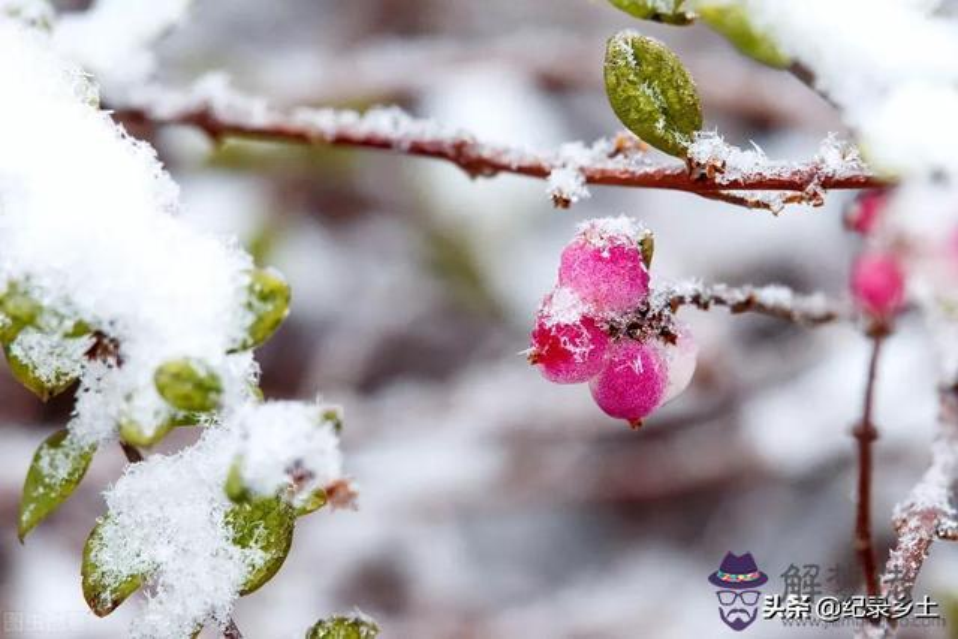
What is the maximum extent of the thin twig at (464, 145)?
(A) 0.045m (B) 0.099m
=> (B)
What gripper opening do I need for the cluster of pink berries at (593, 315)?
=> 0.022m
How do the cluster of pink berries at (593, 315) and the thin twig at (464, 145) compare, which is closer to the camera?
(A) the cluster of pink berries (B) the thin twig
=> (A)
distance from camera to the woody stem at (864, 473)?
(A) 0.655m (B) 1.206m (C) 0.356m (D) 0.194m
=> (D)
